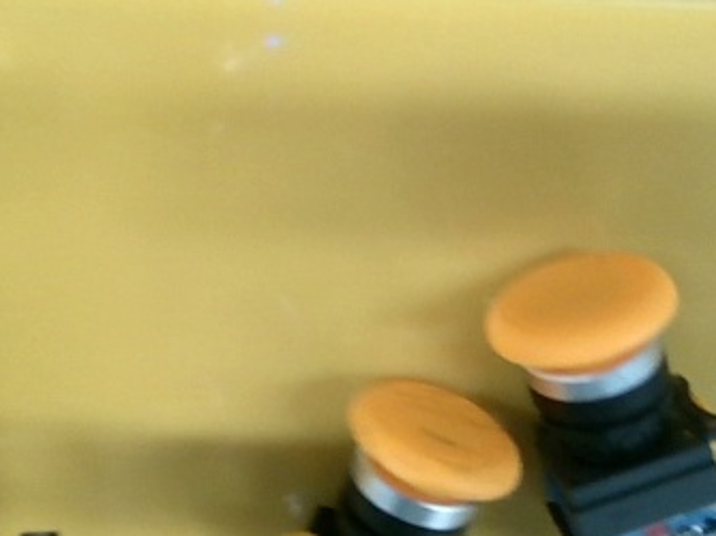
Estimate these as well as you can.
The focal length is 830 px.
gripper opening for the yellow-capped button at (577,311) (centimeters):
4
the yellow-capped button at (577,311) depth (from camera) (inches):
7
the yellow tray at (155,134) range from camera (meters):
0.18
